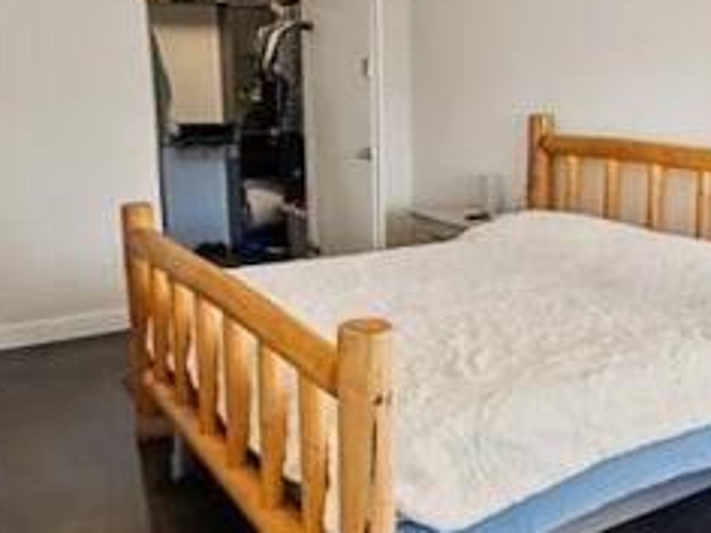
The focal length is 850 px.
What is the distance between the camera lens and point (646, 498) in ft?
8.18

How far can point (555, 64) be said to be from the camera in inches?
167

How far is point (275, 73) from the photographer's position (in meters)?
6.72

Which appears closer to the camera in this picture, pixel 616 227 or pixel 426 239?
pixel 616 227

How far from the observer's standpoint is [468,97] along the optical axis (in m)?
5.01

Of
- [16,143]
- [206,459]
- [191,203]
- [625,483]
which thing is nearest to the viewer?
[625,483]

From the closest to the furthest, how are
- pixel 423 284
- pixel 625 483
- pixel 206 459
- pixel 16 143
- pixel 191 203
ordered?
pixel 625 483 → pixel 206 459 → pixel 423 284 → pixel 16 143 → pixel 191 203

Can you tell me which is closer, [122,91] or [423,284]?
[423,284]

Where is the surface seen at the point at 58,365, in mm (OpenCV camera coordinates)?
(-1487, 509, 4602)

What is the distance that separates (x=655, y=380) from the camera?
2.31 metres

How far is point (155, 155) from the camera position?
5.02 meters

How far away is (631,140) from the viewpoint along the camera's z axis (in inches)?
149

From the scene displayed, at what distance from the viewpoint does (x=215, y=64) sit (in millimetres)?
7054

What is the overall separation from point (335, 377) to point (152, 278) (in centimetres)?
174

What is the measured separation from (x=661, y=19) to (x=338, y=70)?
6.25 ft

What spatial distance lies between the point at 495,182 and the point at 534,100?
53cm

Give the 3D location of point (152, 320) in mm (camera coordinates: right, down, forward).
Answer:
(-756, 207, 3394)

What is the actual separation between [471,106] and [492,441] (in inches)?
130

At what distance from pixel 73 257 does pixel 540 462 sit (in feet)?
11.7

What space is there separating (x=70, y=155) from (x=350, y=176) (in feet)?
4.96

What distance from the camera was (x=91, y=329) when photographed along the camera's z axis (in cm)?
509

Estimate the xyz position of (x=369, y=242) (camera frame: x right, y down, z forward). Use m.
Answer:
(0.11, -0.14, 4.84)

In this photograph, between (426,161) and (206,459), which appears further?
(426,161)
